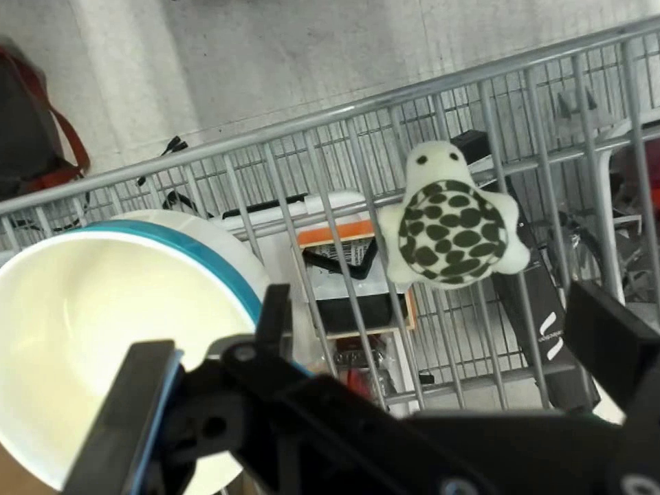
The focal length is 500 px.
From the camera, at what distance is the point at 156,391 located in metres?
0.098

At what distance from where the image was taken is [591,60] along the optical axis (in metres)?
0.771

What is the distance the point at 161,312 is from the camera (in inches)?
9.90

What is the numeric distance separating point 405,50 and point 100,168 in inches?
24.32

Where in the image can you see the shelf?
(348,110)

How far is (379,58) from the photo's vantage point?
88.2cm

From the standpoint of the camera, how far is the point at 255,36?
35.28 inches

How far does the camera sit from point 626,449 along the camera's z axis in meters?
0.081

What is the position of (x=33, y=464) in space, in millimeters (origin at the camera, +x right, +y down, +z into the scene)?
(-128, 94, 220)

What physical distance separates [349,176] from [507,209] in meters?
0.685

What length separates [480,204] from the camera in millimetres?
199

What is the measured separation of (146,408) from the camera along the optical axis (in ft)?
0.308

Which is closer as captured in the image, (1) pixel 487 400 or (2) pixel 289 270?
(2) pixel 289 270

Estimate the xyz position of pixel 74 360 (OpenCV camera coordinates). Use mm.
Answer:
(-130, 58, 260)

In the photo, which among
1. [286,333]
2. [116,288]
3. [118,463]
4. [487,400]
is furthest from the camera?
[487,400]

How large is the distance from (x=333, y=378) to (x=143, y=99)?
37.86 inches

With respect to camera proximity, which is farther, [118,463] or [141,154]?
[141,154]

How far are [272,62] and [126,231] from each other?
0.781 meters
